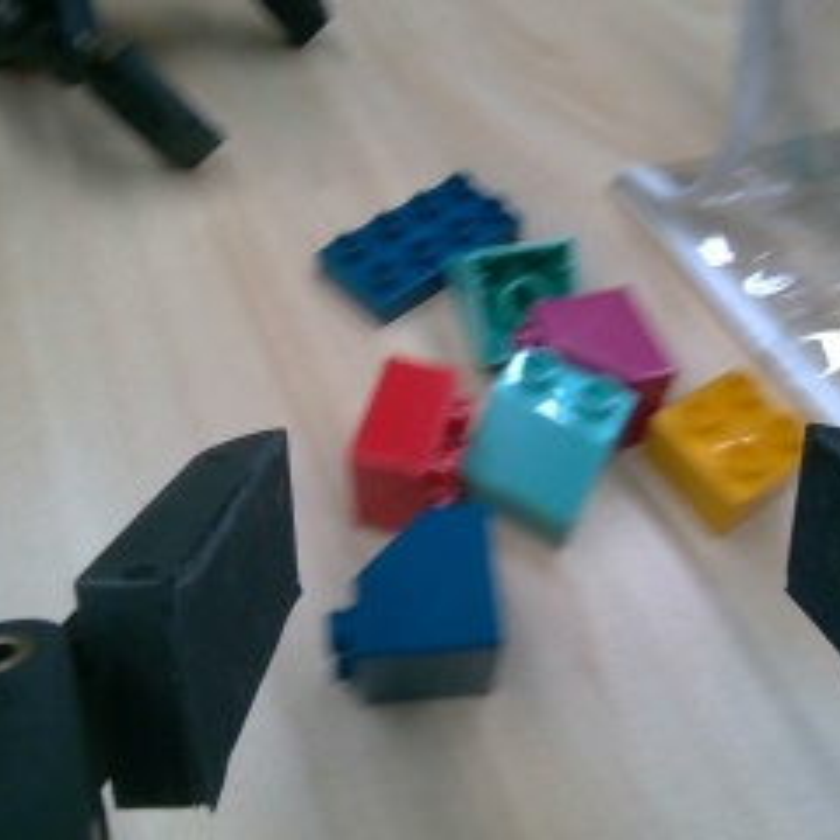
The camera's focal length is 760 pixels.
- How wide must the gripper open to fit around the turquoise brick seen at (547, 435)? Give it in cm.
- about 3 centimeters
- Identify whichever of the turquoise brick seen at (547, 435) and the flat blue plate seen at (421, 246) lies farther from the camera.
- the flat blue plate
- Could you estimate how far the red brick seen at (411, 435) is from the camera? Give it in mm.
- about 173 millimeters
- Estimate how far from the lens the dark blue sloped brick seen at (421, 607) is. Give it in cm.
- about 15 centimeters
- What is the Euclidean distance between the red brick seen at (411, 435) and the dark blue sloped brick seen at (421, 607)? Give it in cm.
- about 4 centimeters
